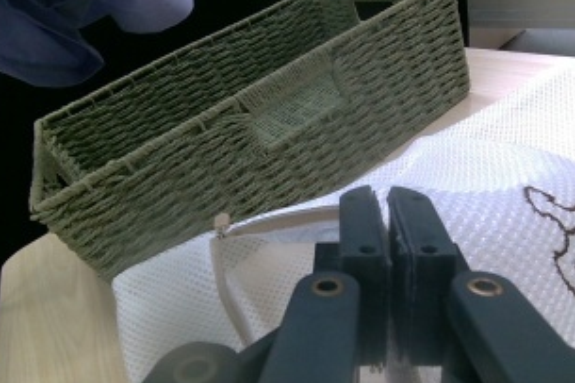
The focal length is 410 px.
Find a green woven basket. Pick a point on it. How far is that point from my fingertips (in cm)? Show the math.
Where the fingertips would meet: at (376, 219), depth ~ 11.2 cm
Green woven basket: at (244, 125), depth ~ 30.9 cm
Forward = object depth - fingertip depth = 30.9 - 11.2 = 19.7 cm
Right of the fingertips ~ -8.4 cm
Down from the fingertips ~ -5.9 cm
Distance = sqrt(forward**2 + right**2 + down**2) = sqrt(19.7**2 + (-8.4)**2 + (-5.9)**2) = 22.2 cm
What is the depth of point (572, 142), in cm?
31.4
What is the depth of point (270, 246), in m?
0.174
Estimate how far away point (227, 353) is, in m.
0.057
